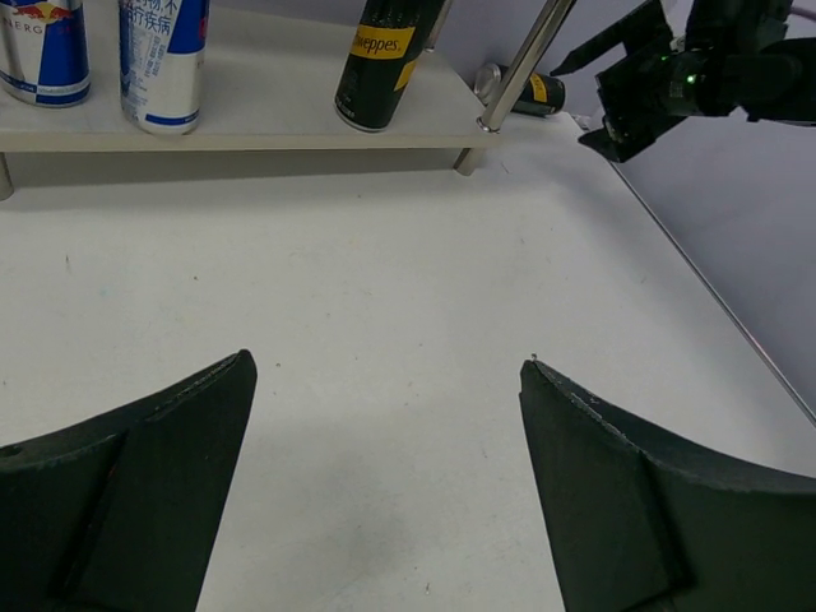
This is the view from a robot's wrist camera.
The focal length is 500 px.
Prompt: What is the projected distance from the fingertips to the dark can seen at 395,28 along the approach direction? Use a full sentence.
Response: The approach depth from the fingertips to the dark can seen at 395,28 is about 33.4 centimetres.

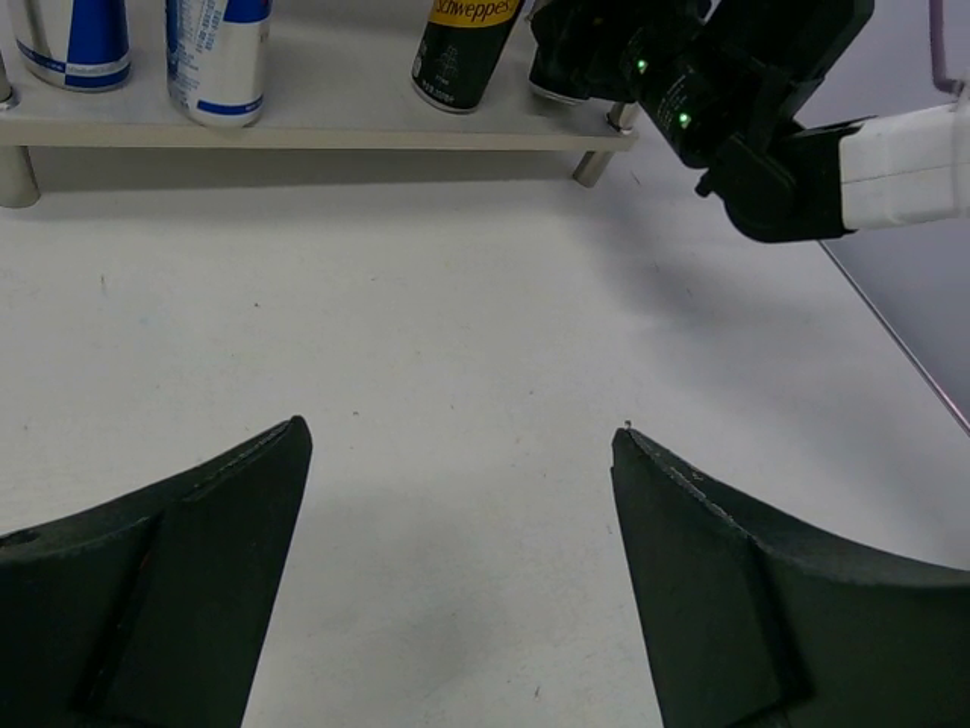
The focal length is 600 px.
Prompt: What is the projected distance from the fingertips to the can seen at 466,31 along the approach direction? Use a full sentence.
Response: The approach depth from the fingertips to the can seen at 466,31 is about 34.4 centimetres.

